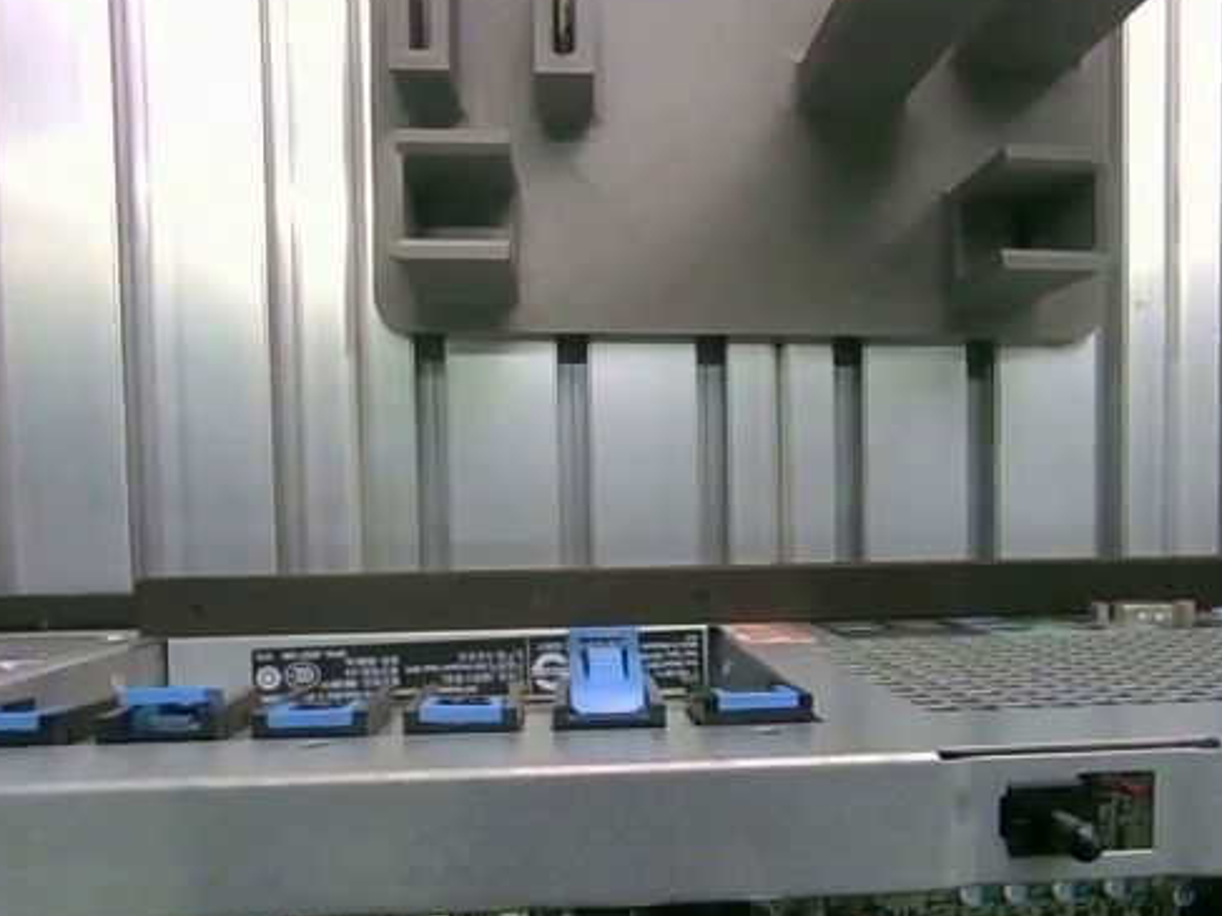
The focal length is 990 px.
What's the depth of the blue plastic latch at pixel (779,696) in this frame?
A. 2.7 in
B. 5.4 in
B

